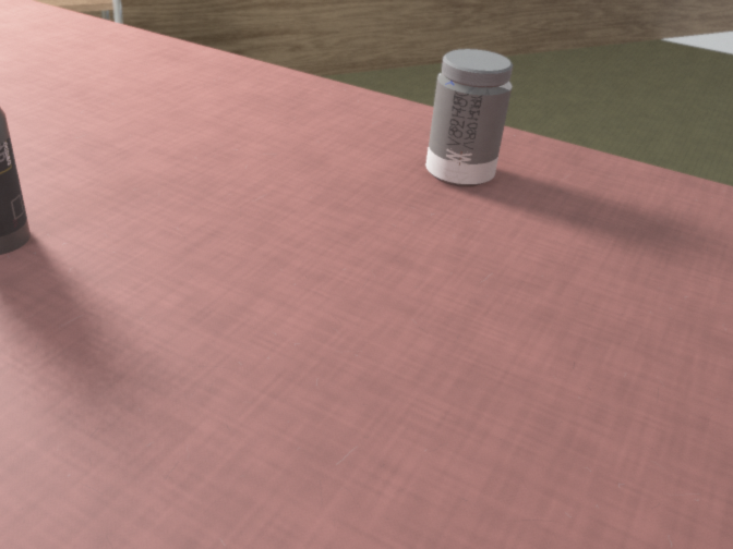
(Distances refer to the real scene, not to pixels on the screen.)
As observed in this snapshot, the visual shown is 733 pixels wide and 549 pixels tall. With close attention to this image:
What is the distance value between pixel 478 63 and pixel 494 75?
0.070 feet

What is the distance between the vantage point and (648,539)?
1.248 ft

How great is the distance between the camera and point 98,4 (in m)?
1.916

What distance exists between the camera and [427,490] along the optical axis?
395 millimetres

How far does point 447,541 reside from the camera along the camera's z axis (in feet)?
1.213

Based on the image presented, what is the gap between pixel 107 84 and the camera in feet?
2.755

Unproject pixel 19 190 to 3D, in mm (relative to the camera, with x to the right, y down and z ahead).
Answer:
(-256, -62, 541)

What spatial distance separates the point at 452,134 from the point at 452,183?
4.8 centimetres

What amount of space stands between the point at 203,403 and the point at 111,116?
44.4 cm

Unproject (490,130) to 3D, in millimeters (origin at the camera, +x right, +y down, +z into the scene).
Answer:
(109, -128, 658)

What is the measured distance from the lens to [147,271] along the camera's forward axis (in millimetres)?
542

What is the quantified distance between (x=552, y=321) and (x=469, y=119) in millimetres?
212

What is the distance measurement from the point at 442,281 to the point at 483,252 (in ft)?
0.194

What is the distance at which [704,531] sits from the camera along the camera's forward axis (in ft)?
1.272

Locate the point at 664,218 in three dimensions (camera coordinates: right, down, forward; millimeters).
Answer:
(267, -50, 670)

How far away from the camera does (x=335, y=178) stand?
0.688 m

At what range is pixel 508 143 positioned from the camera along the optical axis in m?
0.784
